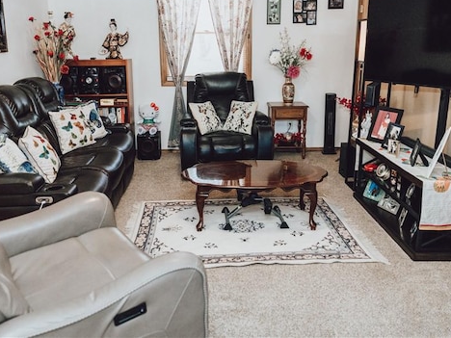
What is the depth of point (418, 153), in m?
2.953
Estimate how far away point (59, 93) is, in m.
4.633
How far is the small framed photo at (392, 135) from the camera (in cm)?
340.6
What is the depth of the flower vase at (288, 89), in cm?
524.6
